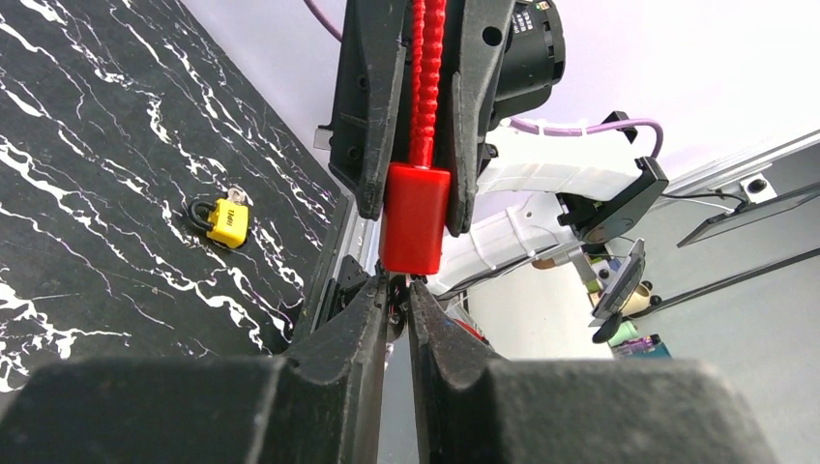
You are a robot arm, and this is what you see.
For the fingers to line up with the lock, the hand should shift 19 cm to the left.
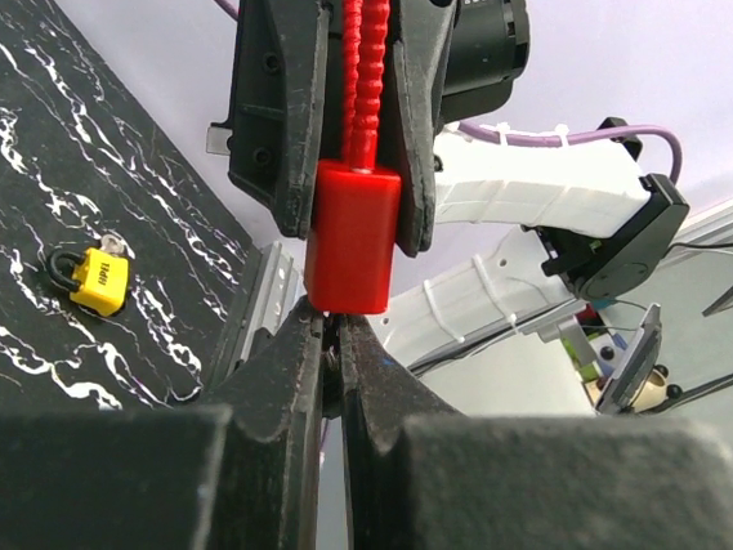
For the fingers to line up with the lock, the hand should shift 19 cm to the left.
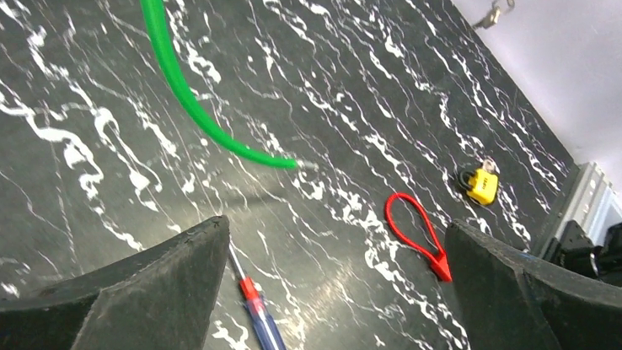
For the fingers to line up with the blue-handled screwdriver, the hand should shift 8 cm to the left.
